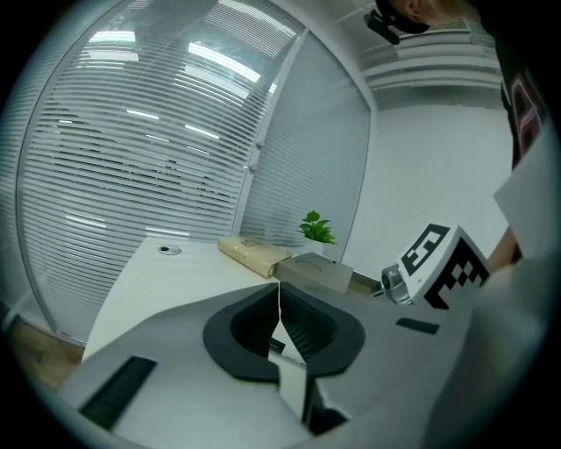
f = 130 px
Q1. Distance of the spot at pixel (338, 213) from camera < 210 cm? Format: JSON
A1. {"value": true}

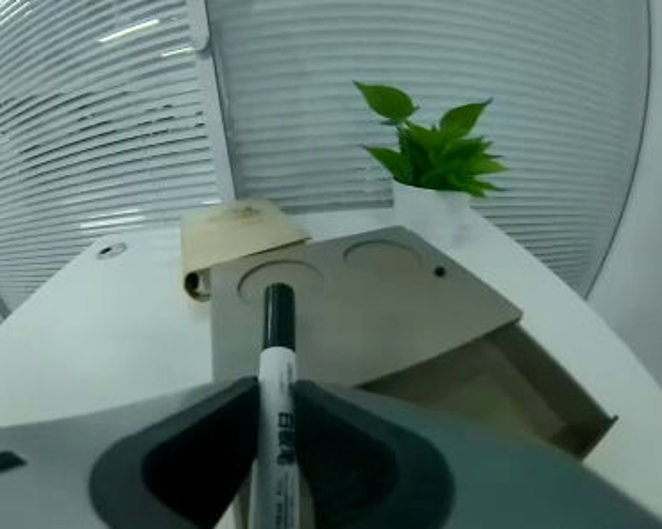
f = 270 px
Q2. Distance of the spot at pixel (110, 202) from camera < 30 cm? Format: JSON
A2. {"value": false}

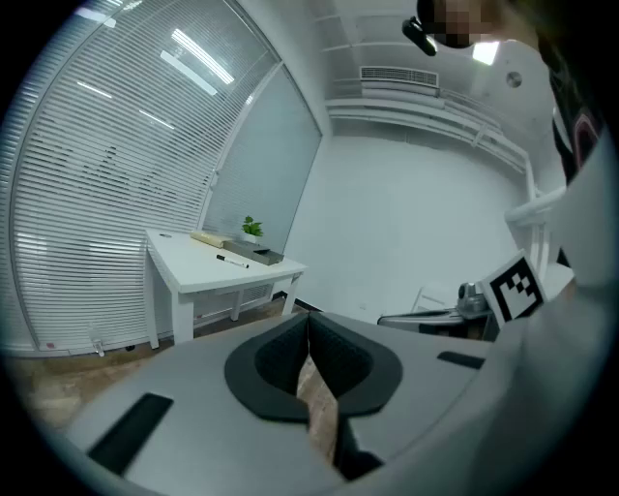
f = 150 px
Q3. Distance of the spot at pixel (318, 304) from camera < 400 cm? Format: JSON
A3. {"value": true}

